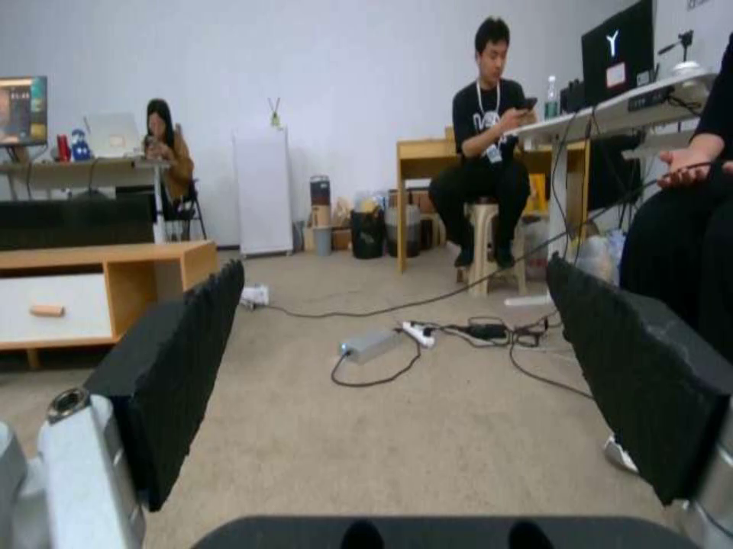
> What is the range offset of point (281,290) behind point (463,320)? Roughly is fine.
approximately 73 centimeters
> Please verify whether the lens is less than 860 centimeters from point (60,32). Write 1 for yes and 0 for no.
1
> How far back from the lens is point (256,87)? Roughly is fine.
approximately 404 centimeters
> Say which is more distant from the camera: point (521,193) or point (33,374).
point (521,193)
